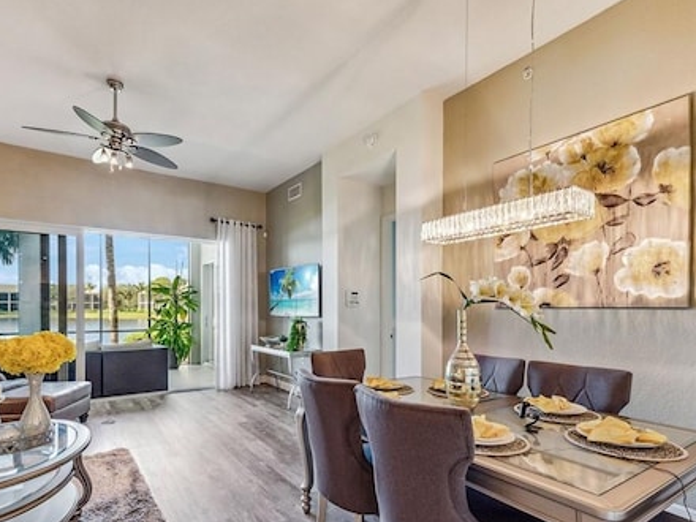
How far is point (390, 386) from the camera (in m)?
2.33
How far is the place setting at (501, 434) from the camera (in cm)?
144.0
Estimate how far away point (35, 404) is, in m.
2.16
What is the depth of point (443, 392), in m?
2.26
